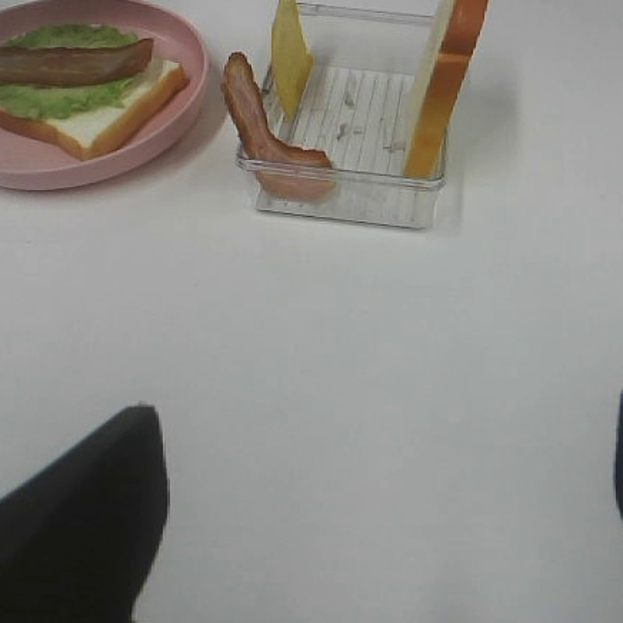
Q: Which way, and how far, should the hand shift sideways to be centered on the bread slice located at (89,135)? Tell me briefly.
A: Best guess: 189 mm to the left.
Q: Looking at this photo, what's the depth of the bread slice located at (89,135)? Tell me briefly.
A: Close to 487 mm.
